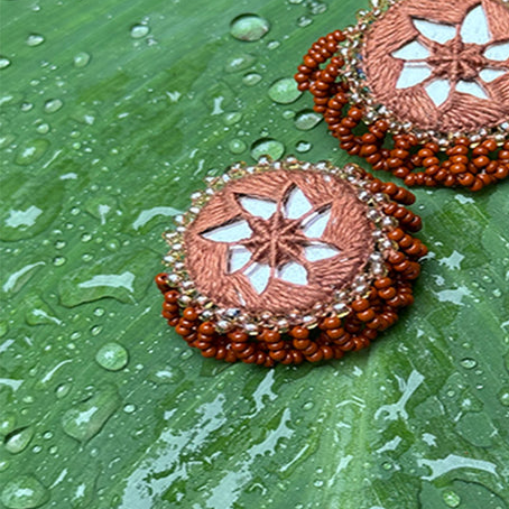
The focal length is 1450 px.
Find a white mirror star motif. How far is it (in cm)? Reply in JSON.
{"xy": [275, 239], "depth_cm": 16.7}
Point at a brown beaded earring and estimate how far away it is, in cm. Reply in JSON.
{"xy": [450, 85], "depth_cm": 17.8}
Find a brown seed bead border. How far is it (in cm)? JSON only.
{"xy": [436, 146], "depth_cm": 17.5}
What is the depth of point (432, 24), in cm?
18.3
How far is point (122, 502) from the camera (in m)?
0.157
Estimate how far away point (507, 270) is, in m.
0.166
